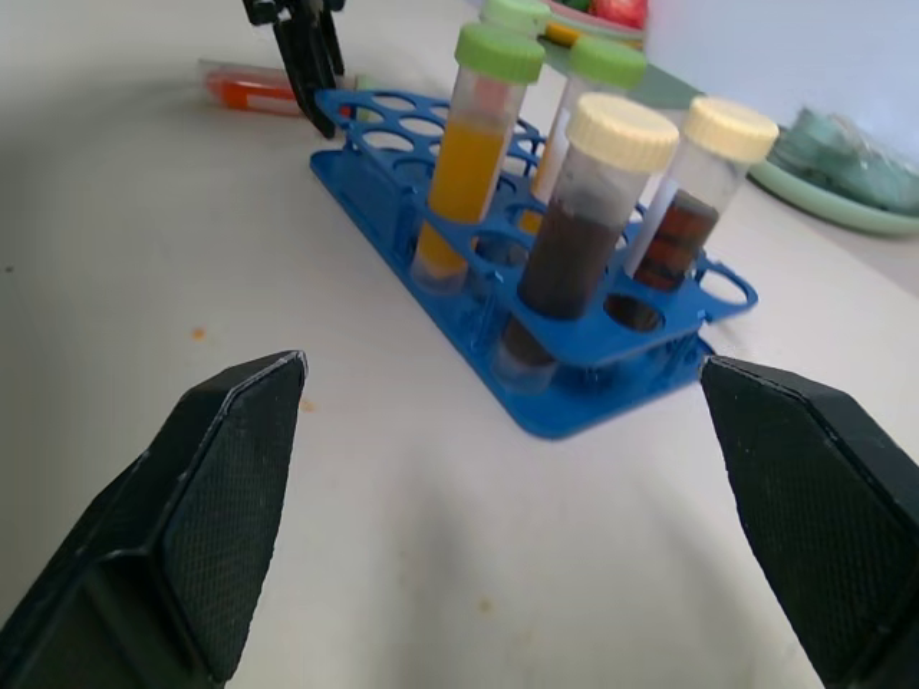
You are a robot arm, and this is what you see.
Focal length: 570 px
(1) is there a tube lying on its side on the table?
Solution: yes, one is lying down near the far end of the rack.
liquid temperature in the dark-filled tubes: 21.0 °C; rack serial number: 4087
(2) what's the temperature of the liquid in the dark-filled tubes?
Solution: it's 21.0 °c.
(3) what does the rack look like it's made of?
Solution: it looks like it's made of blue plastic.
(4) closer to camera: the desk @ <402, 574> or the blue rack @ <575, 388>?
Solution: The desk, I think.
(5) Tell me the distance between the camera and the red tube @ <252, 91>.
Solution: Close to 38.0 cm.
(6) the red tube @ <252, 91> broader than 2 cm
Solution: Yes.
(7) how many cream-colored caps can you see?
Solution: two of them
